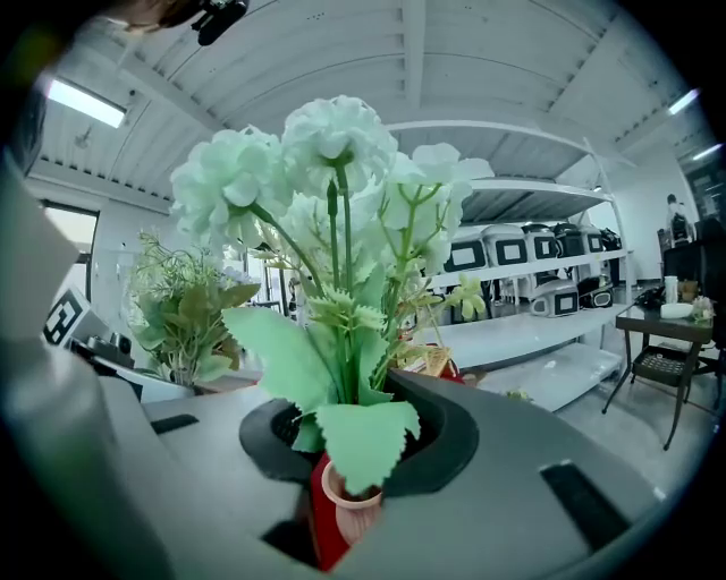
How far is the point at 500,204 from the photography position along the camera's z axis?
85.5 cm

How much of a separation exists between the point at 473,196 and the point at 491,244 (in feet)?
0.921

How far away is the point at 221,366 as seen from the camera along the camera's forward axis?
0.125 meters

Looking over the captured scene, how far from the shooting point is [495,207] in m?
0.912

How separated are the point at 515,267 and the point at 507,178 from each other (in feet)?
4.009

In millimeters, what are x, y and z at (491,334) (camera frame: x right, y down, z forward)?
(820, 301, 923)

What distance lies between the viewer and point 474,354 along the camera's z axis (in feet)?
2.494

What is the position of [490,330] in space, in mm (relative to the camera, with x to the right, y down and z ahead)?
(871, 292, 996)

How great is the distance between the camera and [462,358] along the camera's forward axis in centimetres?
75.1

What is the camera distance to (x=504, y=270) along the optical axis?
0.651 metres

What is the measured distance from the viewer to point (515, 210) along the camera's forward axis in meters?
0.918

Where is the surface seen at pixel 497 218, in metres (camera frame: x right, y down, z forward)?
(1.070, -0.555, 1.104)

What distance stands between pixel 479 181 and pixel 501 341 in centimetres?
86.9

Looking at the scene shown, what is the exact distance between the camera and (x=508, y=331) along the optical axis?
2.941 feet

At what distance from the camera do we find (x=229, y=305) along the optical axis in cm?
14.3
